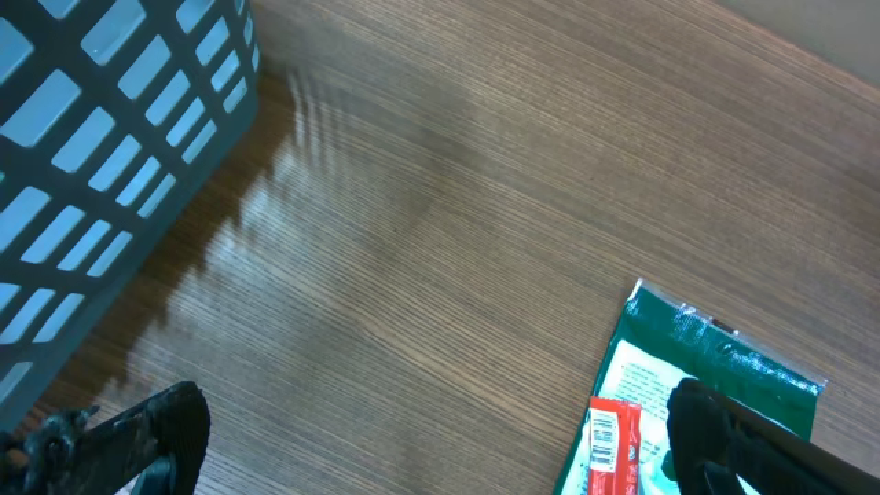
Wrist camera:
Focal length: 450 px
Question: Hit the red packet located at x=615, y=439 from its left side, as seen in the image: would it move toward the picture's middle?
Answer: no

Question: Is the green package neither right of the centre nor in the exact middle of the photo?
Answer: no

